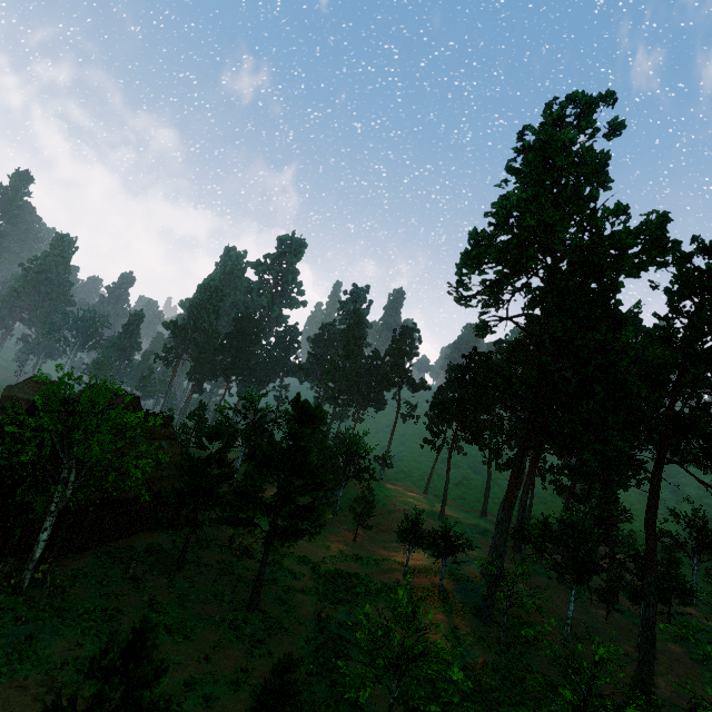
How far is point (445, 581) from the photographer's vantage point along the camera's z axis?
3073 centimetres

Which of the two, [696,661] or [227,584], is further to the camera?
[696,661]

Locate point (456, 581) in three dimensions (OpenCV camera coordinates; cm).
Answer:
(863, 1931, 3052)

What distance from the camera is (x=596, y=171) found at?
3841 centimetres

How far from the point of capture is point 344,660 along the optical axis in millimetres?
16766

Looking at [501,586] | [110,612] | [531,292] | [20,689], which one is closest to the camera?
[20,689]

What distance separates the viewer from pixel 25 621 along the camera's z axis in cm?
1462

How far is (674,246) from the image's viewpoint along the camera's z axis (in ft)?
103

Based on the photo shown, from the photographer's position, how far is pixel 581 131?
4175 cm

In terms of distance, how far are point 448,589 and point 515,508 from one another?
1721 inches

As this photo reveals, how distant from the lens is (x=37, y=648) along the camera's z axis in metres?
13.6

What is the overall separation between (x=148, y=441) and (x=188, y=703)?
18752 millimetres

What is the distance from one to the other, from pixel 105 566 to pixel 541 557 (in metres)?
28.8

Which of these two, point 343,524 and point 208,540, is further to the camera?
point 343,524

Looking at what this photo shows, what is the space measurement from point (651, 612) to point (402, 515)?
1176 inches

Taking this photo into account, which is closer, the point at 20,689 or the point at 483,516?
the point at 20,689

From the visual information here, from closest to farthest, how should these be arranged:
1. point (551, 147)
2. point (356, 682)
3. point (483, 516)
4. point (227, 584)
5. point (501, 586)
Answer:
point (356, 682)
point (227, 584)
point (501, 586)
point (551, 147)
point (483, 516)

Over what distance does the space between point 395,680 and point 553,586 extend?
1261 inches

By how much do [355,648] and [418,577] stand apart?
14.1 m

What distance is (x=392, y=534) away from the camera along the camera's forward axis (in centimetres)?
4419

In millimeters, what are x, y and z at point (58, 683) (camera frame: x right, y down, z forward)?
(-10332, 11374, 12359)

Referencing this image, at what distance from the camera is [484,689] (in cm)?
1808

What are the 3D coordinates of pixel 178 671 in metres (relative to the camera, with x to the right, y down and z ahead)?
(-7.01, 12.45, 14.05)
